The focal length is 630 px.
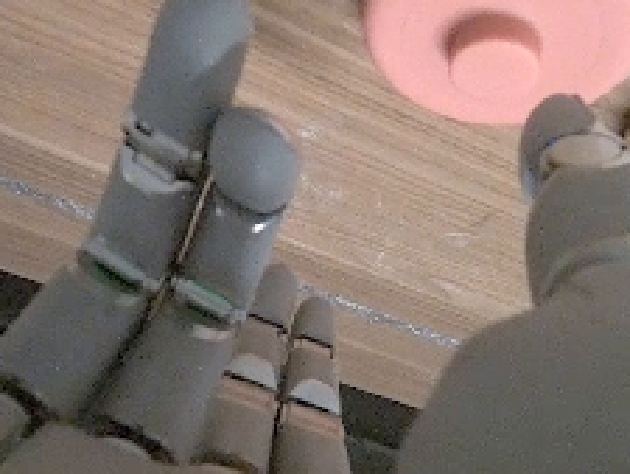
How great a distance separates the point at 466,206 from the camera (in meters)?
0.32

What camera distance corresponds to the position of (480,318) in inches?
17.80

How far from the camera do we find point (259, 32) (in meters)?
0.24

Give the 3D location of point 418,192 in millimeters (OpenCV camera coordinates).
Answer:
(51, -19, 319)

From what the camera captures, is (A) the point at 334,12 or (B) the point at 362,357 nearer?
(A) the point at 334,12

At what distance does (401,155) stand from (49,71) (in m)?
0.17

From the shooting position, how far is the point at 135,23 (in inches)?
10.07

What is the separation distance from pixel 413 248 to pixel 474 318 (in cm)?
10.7

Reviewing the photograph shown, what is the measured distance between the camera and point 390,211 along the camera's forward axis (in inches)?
13.52

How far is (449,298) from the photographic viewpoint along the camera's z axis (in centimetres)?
43.1

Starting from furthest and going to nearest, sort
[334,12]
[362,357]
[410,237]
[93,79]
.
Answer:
[362,357] → [410,237] → [93,79] → [334,12]

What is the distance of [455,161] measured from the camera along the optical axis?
0.29 meters

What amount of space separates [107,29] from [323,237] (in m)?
0.17

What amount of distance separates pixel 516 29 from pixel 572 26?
0.050 ft

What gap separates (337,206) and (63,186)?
18.9 centimetres

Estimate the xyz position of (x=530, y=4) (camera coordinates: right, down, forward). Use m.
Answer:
(0.059, -0.058, 0.183)

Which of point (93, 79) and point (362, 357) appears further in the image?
point (362, 357)

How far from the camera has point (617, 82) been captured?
0.20 meters

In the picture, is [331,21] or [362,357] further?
[362,357]

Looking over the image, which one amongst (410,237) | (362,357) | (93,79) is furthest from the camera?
(362,357)

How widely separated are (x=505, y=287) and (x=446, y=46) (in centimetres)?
22.2

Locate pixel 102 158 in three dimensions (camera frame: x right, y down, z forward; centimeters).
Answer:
(-12.4, -4.1, 36.6)

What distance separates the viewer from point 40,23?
269mm
